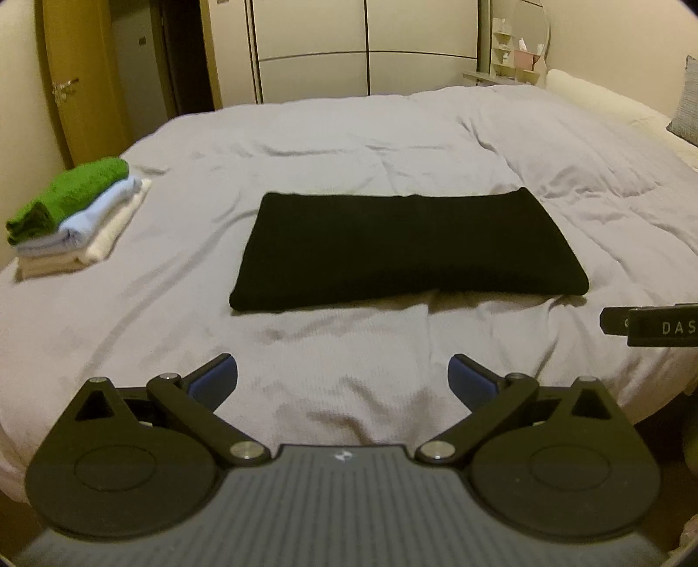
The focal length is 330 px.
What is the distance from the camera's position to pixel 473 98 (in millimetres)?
1030

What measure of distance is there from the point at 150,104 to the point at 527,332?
373.9 cm

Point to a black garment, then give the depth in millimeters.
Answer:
(405, 251), 368 millimeters

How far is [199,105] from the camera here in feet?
9.689

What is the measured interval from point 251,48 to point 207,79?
4.757 ft

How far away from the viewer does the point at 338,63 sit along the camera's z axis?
1917 mm

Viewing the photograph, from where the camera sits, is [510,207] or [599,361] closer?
[599,361]

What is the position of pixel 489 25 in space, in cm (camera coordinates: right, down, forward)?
(106.4, -187.0, 166.0)

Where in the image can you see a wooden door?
[73,78]

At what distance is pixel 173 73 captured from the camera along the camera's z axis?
260.9 centimetres

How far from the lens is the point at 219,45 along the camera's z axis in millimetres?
1682

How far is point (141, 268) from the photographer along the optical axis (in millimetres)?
410

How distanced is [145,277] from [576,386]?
466 millimetres

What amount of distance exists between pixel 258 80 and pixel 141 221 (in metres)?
1.905

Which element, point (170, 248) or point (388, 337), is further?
point (170, 248)

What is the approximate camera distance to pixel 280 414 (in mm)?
251

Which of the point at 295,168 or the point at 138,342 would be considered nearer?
the point at 138,342

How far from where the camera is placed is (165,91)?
8.536 feet

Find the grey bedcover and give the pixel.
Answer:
(349, 144)

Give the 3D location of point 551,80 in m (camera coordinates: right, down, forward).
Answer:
(1.141, -1.095, 1.271)
